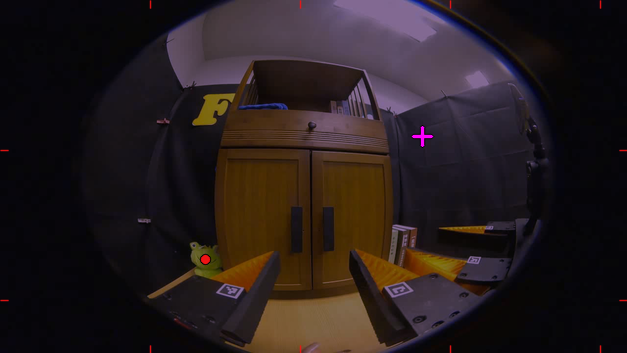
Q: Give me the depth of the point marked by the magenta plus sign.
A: approx. 97.3cm
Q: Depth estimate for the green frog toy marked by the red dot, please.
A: approx. 39.2cm
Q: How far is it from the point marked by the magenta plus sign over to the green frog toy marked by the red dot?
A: approx. 154.9cm
